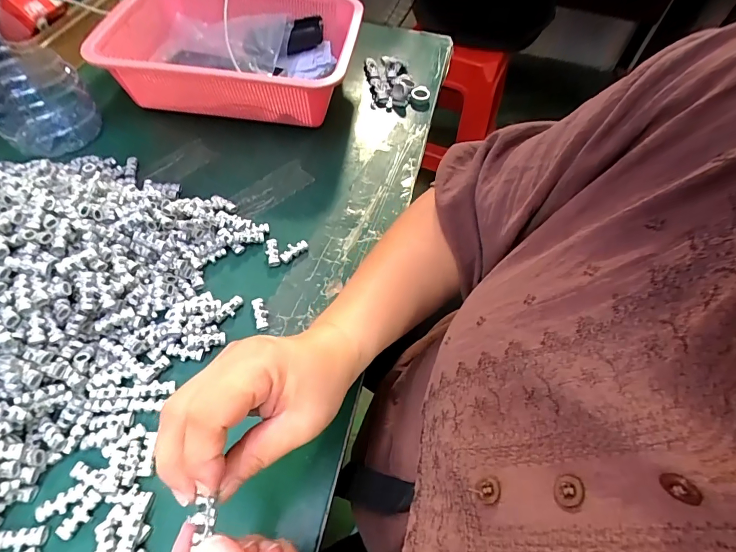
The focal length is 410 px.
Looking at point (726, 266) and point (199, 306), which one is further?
point (199, 306)

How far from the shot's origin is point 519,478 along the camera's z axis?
7.59 inches

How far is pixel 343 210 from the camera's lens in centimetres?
44.9

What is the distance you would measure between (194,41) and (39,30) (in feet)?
0.57

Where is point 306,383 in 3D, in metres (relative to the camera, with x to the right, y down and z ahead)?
(-0.034, 0.060, 0.226)

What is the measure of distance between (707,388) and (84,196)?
481 millimetres

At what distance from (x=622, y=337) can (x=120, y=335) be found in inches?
14.48

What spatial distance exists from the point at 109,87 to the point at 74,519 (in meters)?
0.52

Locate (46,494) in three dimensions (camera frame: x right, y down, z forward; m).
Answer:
(-0.224, 0.152, 0.284)

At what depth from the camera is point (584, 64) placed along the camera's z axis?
1952 mm

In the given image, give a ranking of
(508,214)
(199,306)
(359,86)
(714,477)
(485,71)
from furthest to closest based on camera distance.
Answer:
1. (485,71)
2. (359,86)
3. (199,306)
4. (508,214)
5. (714,477)

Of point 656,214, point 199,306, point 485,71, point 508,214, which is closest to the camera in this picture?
point 656,214

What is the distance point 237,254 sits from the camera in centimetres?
40.7

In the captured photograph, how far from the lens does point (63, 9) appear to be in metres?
0.51

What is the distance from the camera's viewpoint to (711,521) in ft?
0.46

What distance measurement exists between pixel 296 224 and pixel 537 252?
261mm

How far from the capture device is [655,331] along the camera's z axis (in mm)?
175

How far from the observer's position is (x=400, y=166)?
0.49 m

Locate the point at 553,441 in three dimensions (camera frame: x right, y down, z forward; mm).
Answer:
(86, 77, 190)

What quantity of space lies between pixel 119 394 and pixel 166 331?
5.8 centimetres

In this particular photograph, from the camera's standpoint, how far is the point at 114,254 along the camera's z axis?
0.36m

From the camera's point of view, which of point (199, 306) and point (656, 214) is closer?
point (656, 214)

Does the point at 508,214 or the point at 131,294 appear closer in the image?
the point at 508,214
